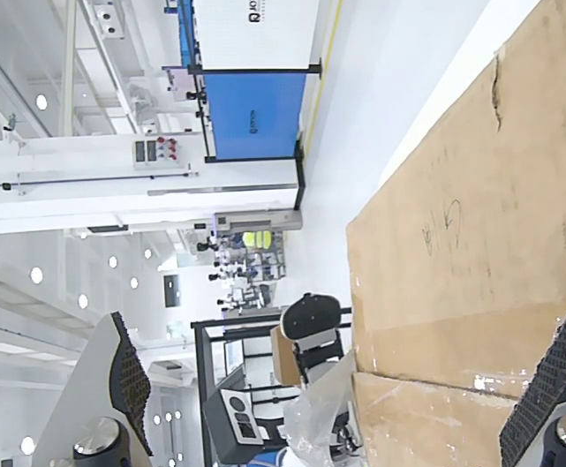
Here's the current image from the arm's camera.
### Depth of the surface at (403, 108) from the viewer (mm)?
2136 mm

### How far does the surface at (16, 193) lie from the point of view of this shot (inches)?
141.9 in

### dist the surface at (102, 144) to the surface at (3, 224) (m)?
1.045 m

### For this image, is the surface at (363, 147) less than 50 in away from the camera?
no

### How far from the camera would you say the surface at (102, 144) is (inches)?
145.1 in

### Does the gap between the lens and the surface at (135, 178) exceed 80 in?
yes

